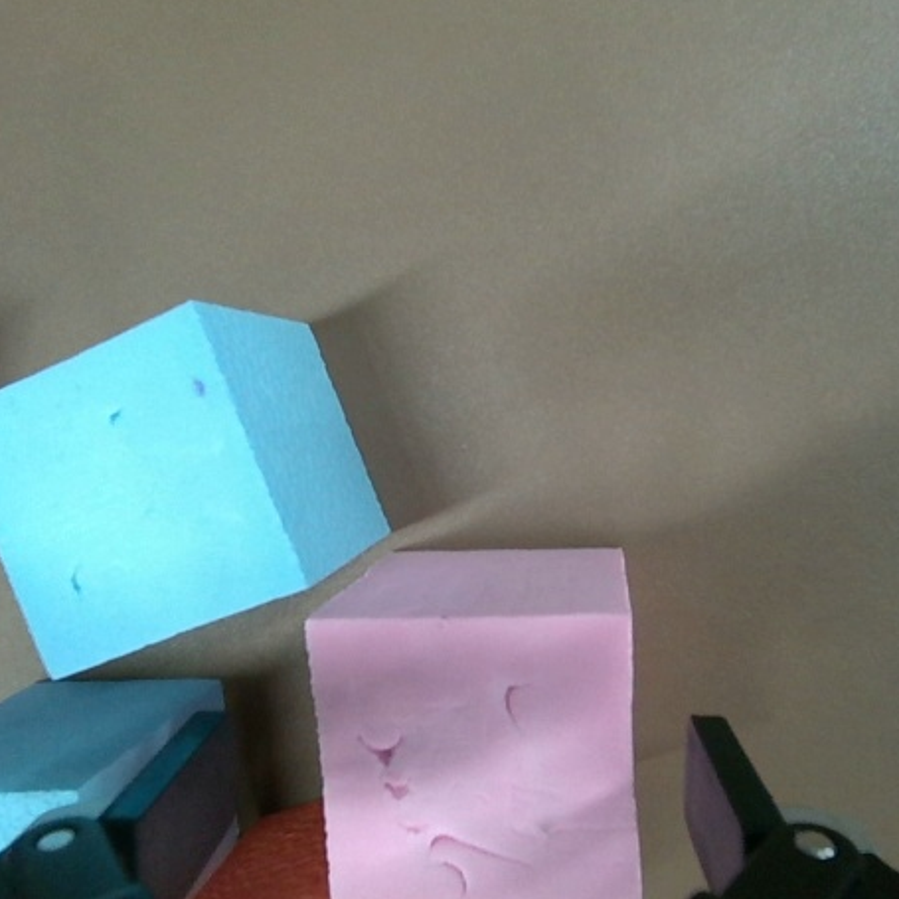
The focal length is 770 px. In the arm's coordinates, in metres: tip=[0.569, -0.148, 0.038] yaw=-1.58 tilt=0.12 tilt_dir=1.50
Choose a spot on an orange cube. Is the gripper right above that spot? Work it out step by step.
Orange cube: pixel (267, 890)
Going straight down, the gripper lands at: (460, 758)
Gap right in the picture ≈ -0.048 m
Gap up in the picture ≈ -0.036 m
Picture right, in the arm's axes = (cos(yaw), sin(yaw)) = (cos(-1.58), sin(-1.58)) = (-0.009, -1.000)
Picture up, in the arm's axes = (-sin(yaw), cos(yaw)) = (1.000, -0.009)
Move = gap right × picture right + gap up × picture up = -0.048 × (-0.009, -1.000) + (-0.036) × (1.000, -0.009) = (-0.036, 0.048) m
Goal = tip + move = (0.569, -0.148) + (-0.036, 0.048) = (0.533, -0.100) m
Distance to move = √((-0.036)² + 0.048²) = 0.060 m
Lined up (within 0.02 m)? 0.060 ≥ 0.02, so no
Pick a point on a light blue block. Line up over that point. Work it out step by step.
Light blue block: pixel (170, 481)
Going straight down, the gripper lands at: (460, 758)
Gap right in the picture ≈ -0.052 m
Gap up in the picture ≈ 0.062 m
Picture right, in the arm's axes = (cos(yaw), sin(yaw)) = (cos(-1.58), sin(-1.58)) = (-0.009, -1.000)
Picture up, in the arm's axes = (-sin(yaw), cos(yaw)) = (1.000, -0.009)
Move = gap right × picture right + gap up × picture up = -0.052 × (-0.009, -1.000) + 0.062 × (1.000, -0.009) = (0.062, 0.051) m
Goal = tip + move = (0.569, -0.148) + (0.062, 0.051) = (0.631, -0.097) m
Distance to move = √(0.062² + 0.051²) = 0.080 m
Already lined up (within 0.02 m)? 0.080 ≥ 0.02, so no
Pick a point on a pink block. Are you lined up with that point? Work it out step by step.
Pink block: pixel (473, 672)
Going straight down, the gripper lands at: (460, 758)
Gap right in the picture ≈ 0.007 m
Gap up in the picture ≈ 0.024 m
Picture right, in the arm's axes = (cos(yaw), sin(yaw)) = (cos(-1.58), sin(-1.58)) = (-0.009, -1.000)
Picture up, in the arm's axes = (-sin(yaw), cos(yaw)) = (1.000, -0.009)
Move = gap right × picture right + gap up × picture up = 0.007 × (-0.009, -1.000) + 0.024 × (1.000, -0.009) = (0.024, -0.007) m
Goal = tip + move = (0.569, -0.148) + (0.024, -0.007) = (0.593, -0.155) m
Distance to move = √(0.024² + (-0.007)²) = 0.025 m
Lined up (within 0.02 m)? 0.025 ≥ 0.02, so no
